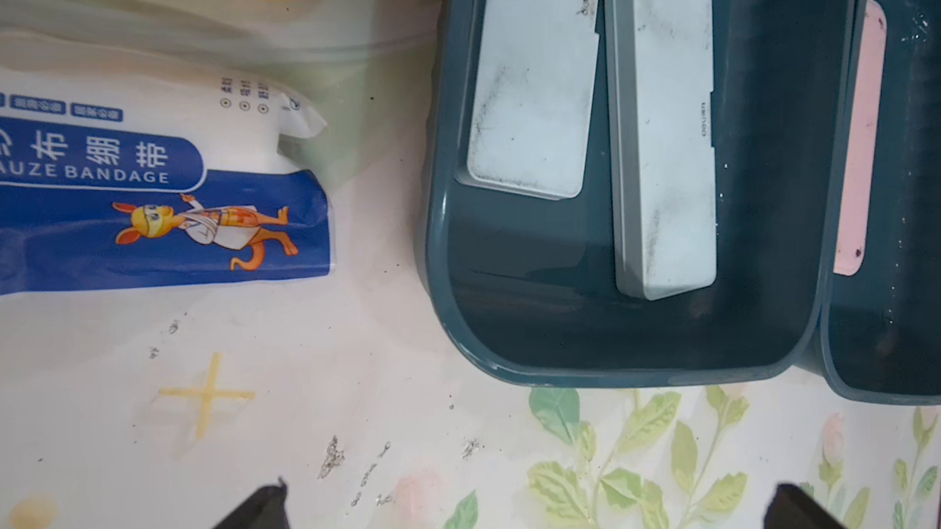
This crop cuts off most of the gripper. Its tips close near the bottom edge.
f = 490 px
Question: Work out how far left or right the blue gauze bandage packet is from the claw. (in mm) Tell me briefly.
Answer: 146 mm left or so.

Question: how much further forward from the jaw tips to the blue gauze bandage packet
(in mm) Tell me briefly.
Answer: Something like 79 mm.

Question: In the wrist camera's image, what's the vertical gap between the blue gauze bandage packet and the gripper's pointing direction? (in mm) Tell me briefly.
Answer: Looks like 39 mm up.

